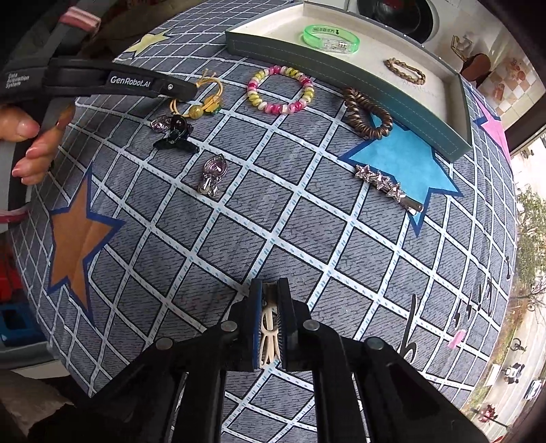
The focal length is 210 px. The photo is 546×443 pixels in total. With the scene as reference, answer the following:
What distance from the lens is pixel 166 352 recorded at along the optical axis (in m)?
0.061

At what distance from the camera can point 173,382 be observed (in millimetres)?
55

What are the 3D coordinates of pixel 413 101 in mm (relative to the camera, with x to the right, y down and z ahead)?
(130, -116, 124)

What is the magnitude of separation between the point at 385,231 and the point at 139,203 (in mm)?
194

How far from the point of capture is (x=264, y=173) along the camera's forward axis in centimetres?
14.9

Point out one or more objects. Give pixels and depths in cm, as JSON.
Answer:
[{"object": "beige hair clip", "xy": [269, 331], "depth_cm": 12.2}, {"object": "checked tablecloth", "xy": [307, 222], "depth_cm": 14.1}]

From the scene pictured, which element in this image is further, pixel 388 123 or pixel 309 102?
pixel 309 102

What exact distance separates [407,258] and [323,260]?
6.9cm

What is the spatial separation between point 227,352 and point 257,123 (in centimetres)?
16.3

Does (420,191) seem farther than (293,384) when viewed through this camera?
Yes

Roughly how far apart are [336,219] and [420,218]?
0.253 feet

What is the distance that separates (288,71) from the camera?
16.6 cm

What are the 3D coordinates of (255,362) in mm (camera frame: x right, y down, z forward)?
(-4, 48, 67)

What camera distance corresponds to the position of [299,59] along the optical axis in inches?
6.10

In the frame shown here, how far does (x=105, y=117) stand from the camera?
17.6 cm

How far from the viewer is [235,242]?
0.139m

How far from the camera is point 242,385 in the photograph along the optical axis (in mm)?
119
